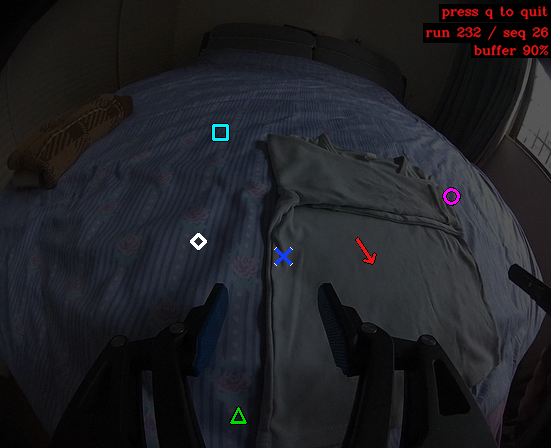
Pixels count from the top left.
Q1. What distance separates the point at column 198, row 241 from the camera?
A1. ~166 mm

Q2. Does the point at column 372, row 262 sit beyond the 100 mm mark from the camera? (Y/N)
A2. Y

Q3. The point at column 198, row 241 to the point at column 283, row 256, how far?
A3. ~71 mm

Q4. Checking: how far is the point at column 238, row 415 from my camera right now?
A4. ~98 mm

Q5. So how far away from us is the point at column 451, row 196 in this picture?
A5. ~318 mm

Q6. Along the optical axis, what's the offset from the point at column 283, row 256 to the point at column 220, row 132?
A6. ~103 mm

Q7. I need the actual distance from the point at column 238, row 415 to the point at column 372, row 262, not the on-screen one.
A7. ~175 mm

